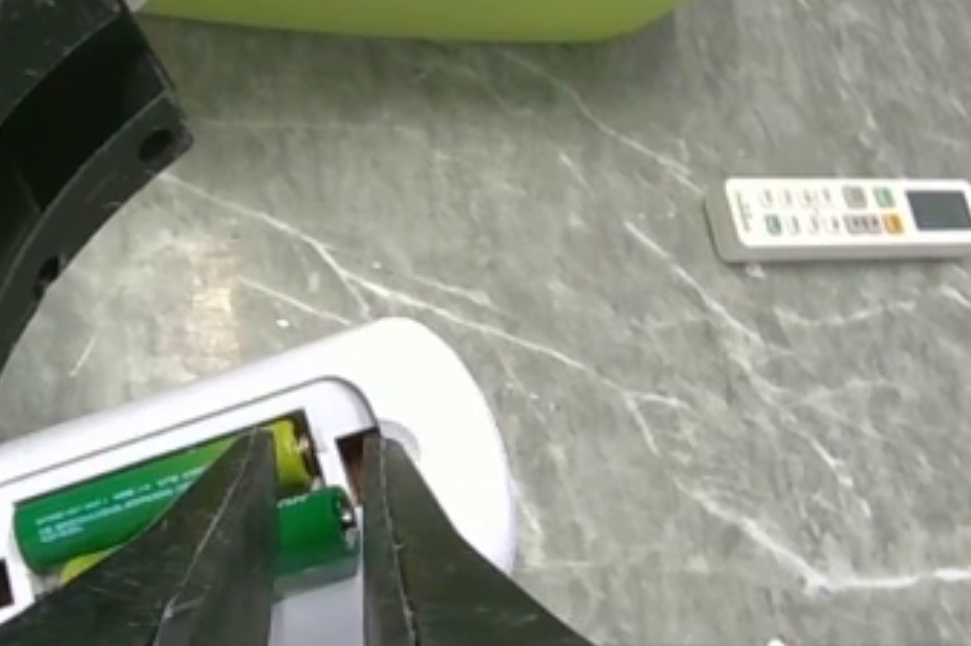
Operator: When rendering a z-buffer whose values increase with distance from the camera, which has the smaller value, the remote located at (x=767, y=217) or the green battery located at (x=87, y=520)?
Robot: the green battery
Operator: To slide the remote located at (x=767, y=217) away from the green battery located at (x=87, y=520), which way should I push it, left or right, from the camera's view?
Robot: right
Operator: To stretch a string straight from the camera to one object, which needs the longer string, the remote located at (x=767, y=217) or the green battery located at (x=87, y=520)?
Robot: the remote
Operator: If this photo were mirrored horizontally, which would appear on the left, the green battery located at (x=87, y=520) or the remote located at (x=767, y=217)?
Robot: the remote
